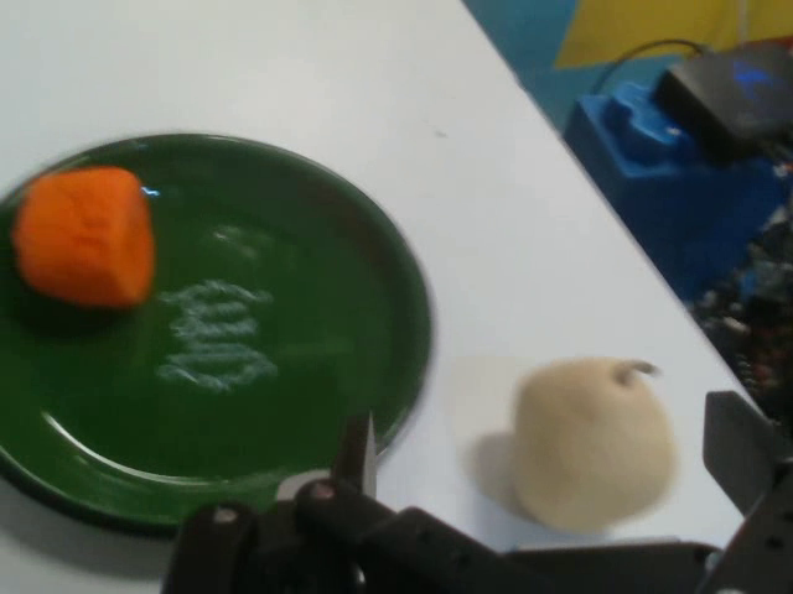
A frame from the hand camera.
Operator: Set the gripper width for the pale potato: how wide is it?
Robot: 70 millimetres
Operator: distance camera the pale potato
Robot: 303 millimetres
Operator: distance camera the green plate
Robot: 361 millimetres
